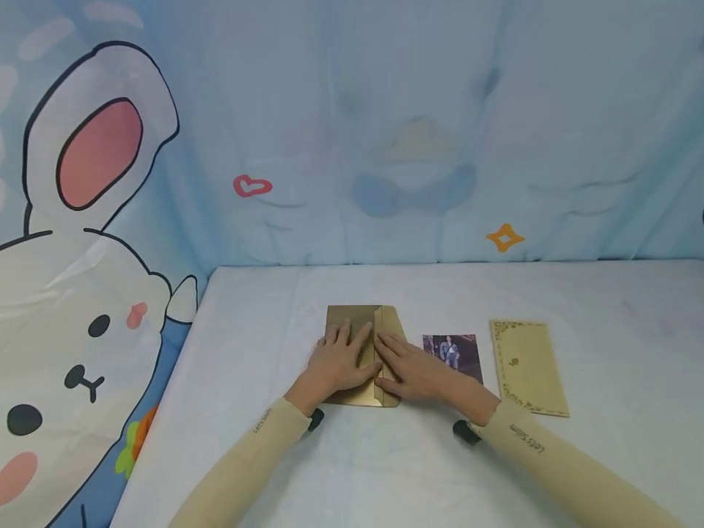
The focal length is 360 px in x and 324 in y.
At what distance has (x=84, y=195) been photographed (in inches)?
17.56

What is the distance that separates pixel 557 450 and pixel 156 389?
0.615 m

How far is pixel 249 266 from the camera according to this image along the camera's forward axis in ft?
2.800

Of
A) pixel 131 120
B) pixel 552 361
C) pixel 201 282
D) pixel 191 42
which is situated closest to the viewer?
pixel 191 42

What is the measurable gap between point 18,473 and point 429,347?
1.997ft

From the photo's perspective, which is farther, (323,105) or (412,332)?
(412,332)

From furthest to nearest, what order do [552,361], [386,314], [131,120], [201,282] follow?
1. [201,282]
2. [386,314]
3. [552,361]
4. [131,120]

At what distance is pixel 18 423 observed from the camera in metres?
0.364

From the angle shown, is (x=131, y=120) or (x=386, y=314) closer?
(x=131, y=120)

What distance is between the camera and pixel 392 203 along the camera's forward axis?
2.189 feet

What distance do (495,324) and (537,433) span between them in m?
0.260

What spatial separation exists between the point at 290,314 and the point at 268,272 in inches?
6.05

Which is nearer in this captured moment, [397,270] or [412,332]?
[412,332]

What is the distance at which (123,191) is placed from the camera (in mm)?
508

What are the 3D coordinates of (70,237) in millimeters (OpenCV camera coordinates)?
(-367, -39, 426)

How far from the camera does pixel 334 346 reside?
0.628 metres

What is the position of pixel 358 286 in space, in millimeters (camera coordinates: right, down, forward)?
(12, 54, 791)

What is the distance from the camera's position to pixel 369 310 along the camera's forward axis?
2.429 ft

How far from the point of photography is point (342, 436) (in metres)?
0.582

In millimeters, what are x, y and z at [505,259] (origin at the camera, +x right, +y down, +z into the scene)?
(319, -11, 812)

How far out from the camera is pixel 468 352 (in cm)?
66.6

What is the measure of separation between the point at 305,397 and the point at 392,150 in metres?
0.435

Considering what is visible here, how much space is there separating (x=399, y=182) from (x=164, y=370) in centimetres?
57.8
